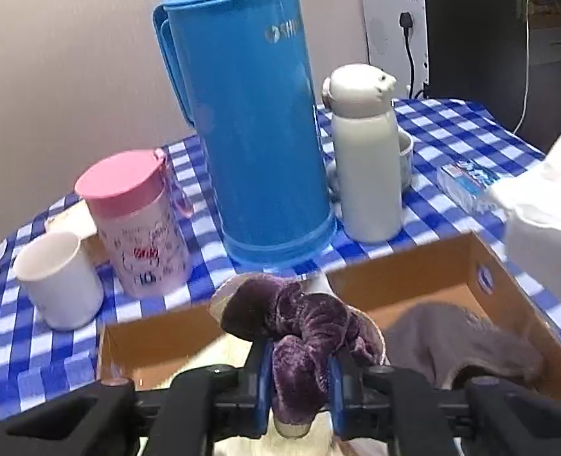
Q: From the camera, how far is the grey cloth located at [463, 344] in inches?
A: 11.5 inches
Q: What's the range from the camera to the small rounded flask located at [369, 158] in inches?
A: 18.3 inches
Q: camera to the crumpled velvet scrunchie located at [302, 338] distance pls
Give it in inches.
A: 5.8 inches
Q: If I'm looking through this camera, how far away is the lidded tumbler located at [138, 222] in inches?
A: 18.0 inches
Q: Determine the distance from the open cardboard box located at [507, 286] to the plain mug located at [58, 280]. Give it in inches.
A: 16.4 inches
